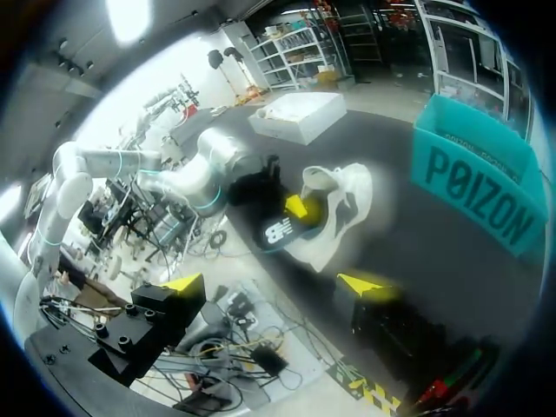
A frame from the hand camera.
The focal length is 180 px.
[request] What is the depth value of point 135,247, in m?
[reply] 2.38 metres, roughly.
[request] Quick check: how far is point 355,97 from point 199,200, in m?
[reply] Looks like 3.11 metres.
[request] Point 239,82 — depth, in m?
[reply] I'd estimate 4.02 metres.
[request] Range to point 355,97, in m?
[reply] That's 2.39 metres.
[request] closest to cam between point 286,287 and point 199,200?
[reply] Point 286,287 is closest.
[request] checking depth order, point 115,211 or point 219,298 nearer the camera?
[reply] Point 219,298 is the nearer one.
[request] Estimate how far point 286,287 lies from point 135,247 in the physical scene. Give it in m.
[reply] Roughly 3.09 metres.
